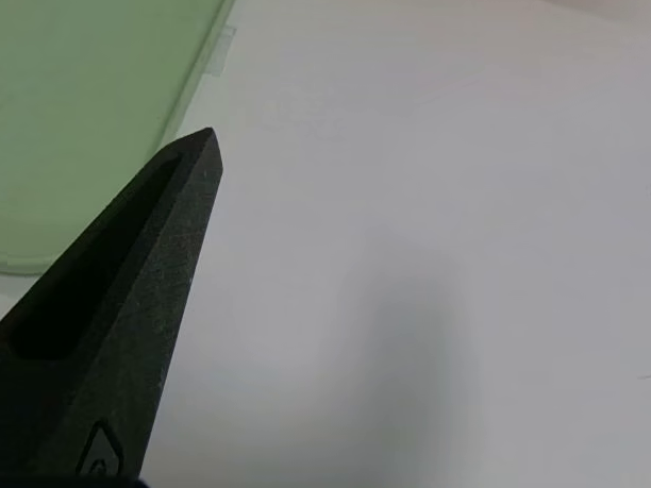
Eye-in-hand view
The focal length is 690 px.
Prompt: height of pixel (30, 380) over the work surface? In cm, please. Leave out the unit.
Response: 14.7

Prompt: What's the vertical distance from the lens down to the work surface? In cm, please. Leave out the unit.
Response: 22.0

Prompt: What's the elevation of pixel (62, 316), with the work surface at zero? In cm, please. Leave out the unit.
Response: 13.9

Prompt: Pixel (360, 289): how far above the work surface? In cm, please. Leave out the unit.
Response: 0.0

